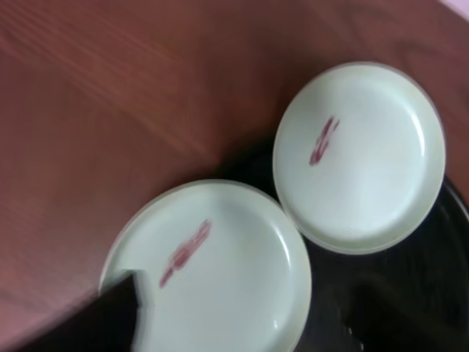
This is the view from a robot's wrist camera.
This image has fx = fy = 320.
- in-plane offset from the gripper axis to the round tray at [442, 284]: 215 millimeters to the right, then 188 millimeters down
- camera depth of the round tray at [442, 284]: 349 millimeters
